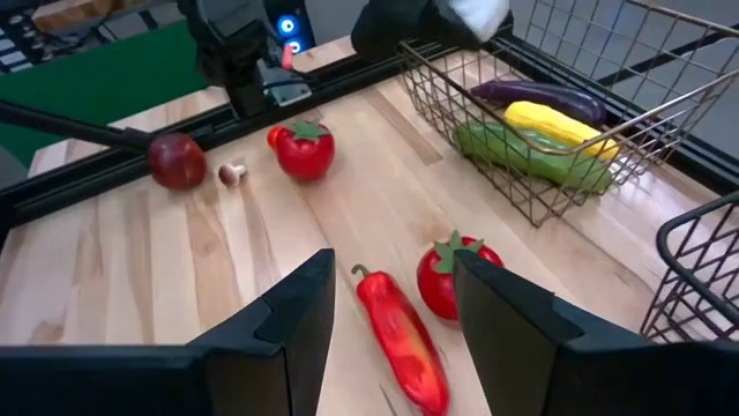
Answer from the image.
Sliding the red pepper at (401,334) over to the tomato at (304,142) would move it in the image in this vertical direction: up.
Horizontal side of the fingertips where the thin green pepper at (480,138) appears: right
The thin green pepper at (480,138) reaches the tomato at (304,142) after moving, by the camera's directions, 7.6 in to the left, 0.1 in down and 0.6 in forward.
